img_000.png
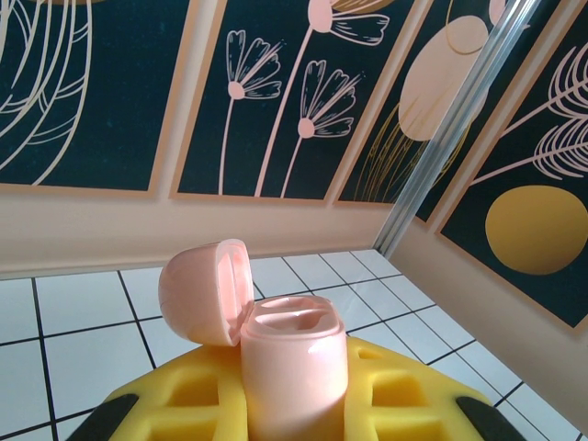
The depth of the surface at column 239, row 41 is eighteen inches.
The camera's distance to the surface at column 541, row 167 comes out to twenty-seven inches.
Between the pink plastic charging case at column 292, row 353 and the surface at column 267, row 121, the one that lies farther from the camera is the surface at column 267, row 121.
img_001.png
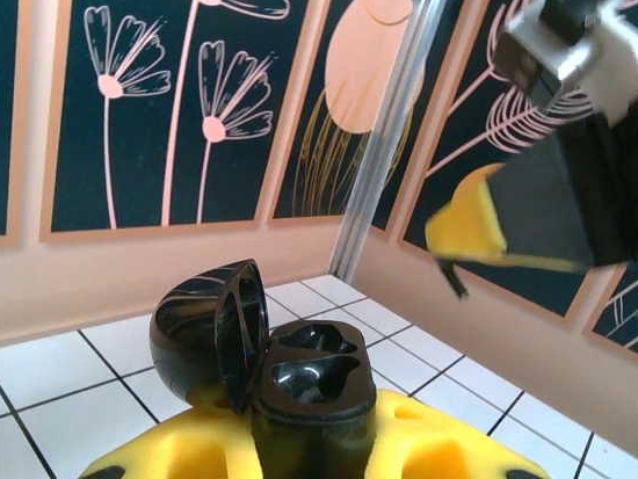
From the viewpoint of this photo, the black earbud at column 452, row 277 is nine inches away.
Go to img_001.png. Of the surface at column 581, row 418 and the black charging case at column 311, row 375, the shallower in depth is the black charging case at column 311, row 375.
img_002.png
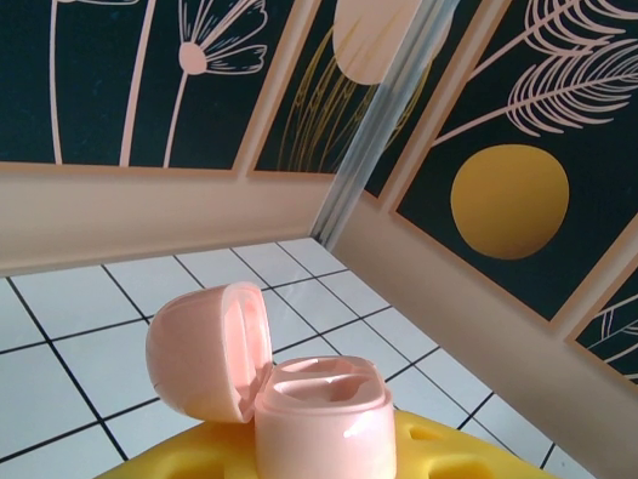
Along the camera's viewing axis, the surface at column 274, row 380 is three inches out.
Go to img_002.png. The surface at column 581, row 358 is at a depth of twenty-seven inches.
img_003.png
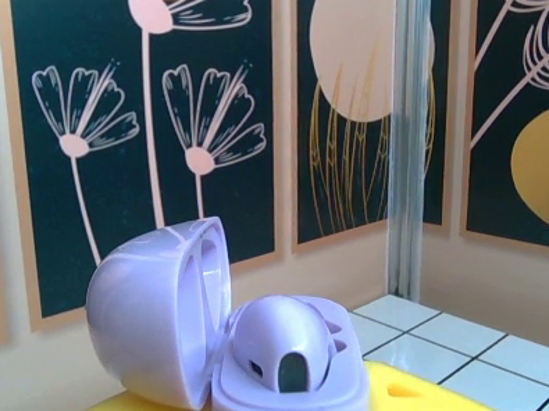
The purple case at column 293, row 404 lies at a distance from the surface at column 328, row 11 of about twenty-nine inches.
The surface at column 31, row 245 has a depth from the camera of twenty inches.
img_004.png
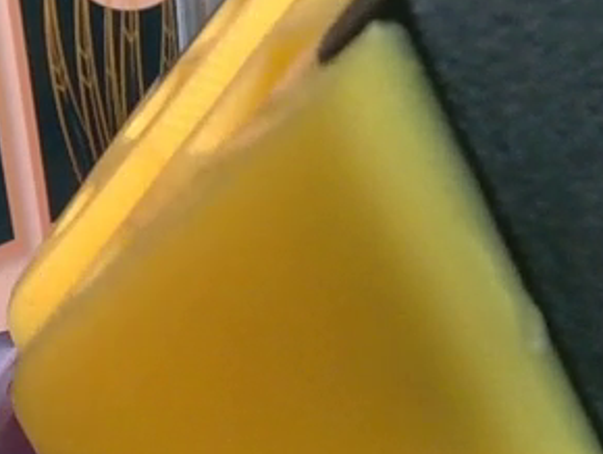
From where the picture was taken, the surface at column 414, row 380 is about two inches away.
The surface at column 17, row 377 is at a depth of two inches.
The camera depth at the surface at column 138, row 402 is two inches.
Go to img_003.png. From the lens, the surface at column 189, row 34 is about twenty-four inches away.
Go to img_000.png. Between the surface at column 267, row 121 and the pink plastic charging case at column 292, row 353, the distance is twenty-one inches.
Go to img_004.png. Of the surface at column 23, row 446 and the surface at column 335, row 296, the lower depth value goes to the surface at column 335, row 296.
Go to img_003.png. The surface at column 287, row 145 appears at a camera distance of twenty-nine inches.
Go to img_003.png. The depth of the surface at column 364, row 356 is twenty-seven inches.
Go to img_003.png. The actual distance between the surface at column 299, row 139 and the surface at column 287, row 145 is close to one inch.
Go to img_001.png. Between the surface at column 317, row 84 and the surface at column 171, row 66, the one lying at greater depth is the surface at column 317, row 84.
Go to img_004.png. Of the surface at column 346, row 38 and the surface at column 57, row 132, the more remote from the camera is the surface at column 57, row 132.
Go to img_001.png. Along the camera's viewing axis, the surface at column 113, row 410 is seventeen inches out.
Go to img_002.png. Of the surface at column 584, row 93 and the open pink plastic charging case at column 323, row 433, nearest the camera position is the open pink plastic charging case at column 323, row 433.
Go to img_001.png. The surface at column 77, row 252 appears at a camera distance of twenty-one inches.
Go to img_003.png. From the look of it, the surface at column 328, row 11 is twenty-nine inches from the camera.
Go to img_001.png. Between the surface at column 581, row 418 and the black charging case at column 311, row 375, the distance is thirty-one inches.
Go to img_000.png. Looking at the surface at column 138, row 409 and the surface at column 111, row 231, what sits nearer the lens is the surface at column 138, row 409.
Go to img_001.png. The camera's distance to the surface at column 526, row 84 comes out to nine inches.
